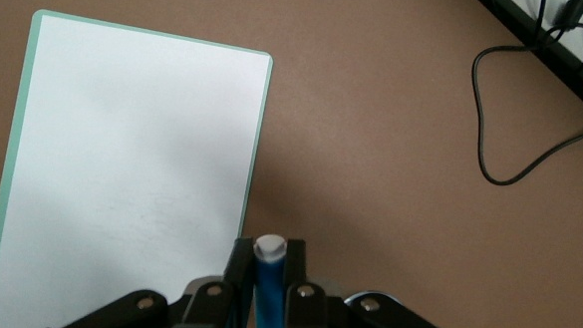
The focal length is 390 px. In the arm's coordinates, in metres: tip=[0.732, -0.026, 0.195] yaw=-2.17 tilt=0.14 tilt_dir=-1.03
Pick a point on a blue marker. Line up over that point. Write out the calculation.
Blue marker: pixel (270, 286)
Spot straight below the gripper: (272, 264)
Offset right in the image: about -0.001 m
Offset up in the image: about -0.003 m
Image right, in the arm's axes = (cos(yaw), sin(yaw)) = (cos(-2.17), sin(-2.17)) = (-0.564, -0.826)
Image up, in the arm's axes = (-sin(yaw), cos(yaw)) = (0.826, -0.564)
Move = offset right * image right + offset up * image up = -0.001 * (-0.564, -0.826) + (-0.003) * (0.826, -0.564) = (-0.002, 0.003) m
Target = tip + move = (0.732, -0.026) + (-0.002, 0.003) = (0.730, -0.023) m
Length of the move = sqrt((-0.002)^2 + 0.003^2) = 0.004 m
Lined up already (within 0.02 m)? 0.004 < 0.02, so yes
